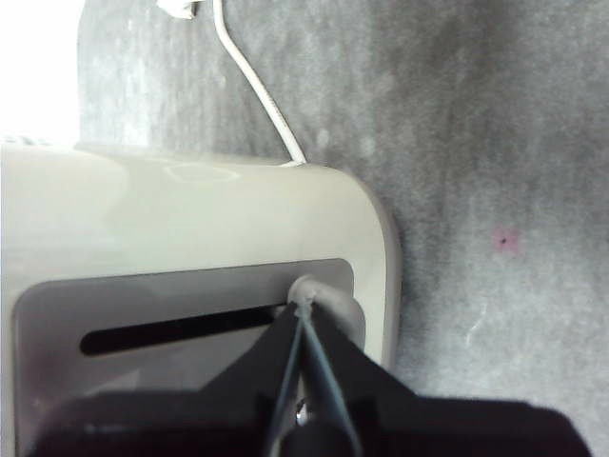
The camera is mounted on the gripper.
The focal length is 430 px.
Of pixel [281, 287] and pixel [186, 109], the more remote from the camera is pixel [186, 109].
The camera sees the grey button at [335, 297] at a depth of 14 cm.
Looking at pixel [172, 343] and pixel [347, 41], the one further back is pixel [347, 41].
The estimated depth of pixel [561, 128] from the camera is 15 cm.
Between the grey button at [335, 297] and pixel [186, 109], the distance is 32 cm.
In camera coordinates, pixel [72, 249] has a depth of 11 cm.
